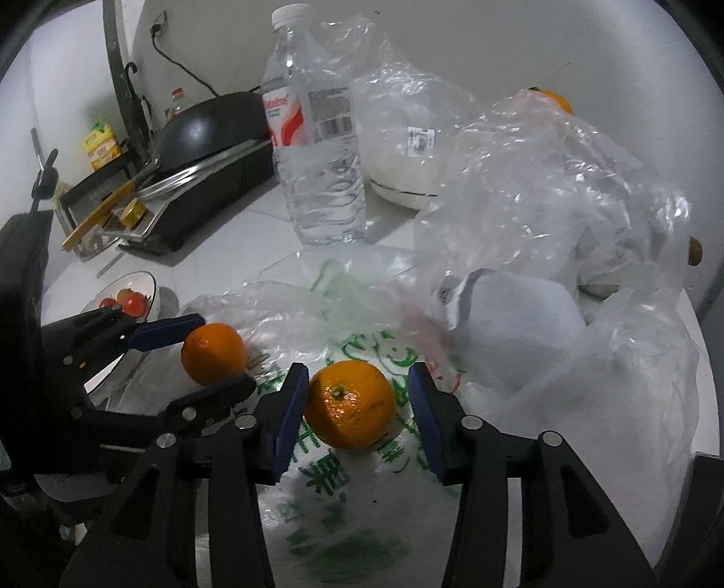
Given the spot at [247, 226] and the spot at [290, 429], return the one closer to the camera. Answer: the spot at [290, 429]
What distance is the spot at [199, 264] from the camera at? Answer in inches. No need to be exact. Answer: 12in
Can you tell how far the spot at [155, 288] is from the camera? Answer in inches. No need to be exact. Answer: 8in
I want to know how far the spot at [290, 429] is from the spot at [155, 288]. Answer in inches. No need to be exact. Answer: 9in
